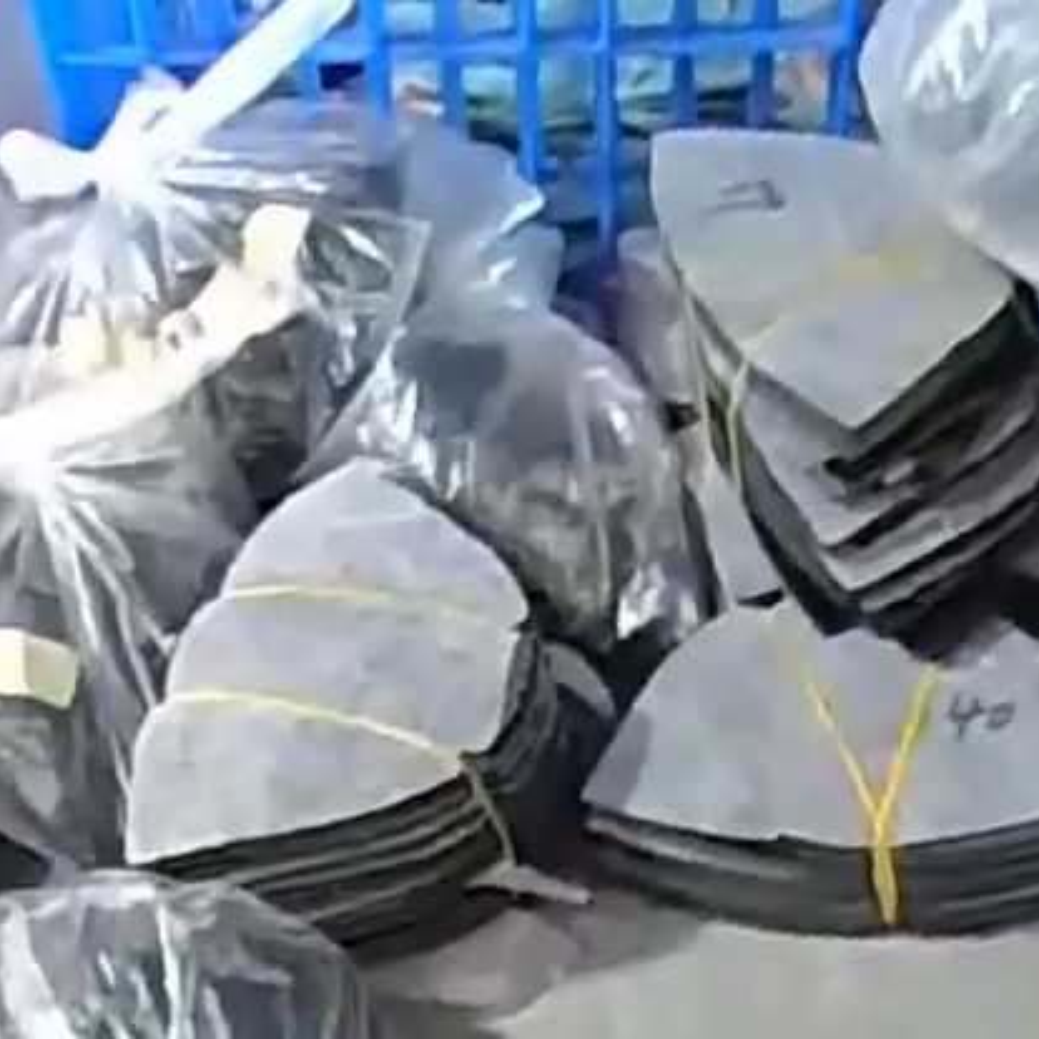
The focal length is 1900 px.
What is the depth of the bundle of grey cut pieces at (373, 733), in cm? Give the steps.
Endpoints: (348, 462), (345, 944)
Actual span: about 15.0 cm
Span in the image = sqrt((348 - 345)^2 + (944 - 462)^2) = 482 px
Distance = focal length * actual span / span in the image = 1900 * 15.0 / 482 = 59.1 cm
